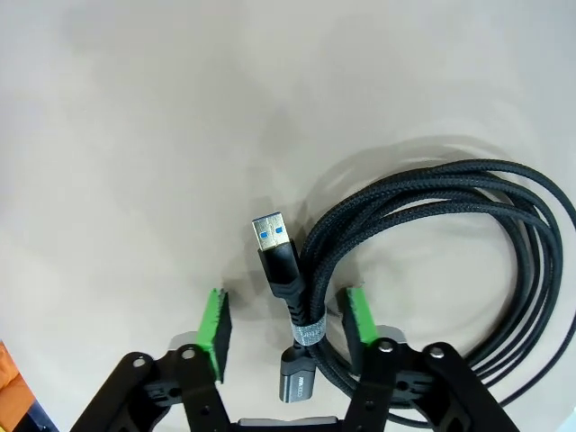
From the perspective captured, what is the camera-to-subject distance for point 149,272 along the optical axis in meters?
0.151

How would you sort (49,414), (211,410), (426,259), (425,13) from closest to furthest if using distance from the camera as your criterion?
(211,410), (425,13), (426,259), (49,414)

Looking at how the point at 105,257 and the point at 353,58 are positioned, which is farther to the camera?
the point at 105,257

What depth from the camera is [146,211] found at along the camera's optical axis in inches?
5.43

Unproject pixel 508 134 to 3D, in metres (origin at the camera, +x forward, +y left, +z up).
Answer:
(0.116, -0.097, 0.038)

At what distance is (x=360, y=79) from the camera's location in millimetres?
113

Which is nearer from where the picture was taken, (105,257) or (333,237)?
(333,237)

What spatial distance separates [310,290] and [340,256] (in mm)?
19

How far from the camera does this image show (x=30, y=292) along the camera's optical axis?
166 millimetres

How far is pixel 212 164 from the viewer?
0.421 feet

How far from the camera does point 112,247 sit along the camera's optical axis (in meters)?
0.147

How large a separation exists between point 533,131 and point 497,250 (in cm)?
6.1

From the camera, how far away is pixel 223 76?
114 mm

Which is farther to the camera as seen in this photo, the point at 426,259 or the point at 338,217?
the point at 426,259

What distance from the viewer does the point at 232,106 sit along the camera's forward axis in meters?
0.119

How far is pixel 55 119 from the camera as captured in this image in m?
0.121

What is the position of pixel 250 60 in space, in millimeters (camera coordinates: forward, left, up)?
(112, 14, 60)

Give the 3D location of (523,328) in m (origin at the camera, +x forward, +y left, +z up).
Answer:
(0.148, -0.138, -0.063)

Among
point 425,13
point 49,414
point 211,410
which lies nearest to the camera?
point 211,410

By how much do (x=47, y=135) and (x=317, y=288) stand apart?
146 mm

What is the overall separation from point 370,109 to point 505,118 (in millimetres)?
62

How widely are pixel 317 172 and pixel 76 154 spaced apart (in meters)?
0.111

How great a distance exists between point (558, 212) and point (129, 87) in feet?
0.702
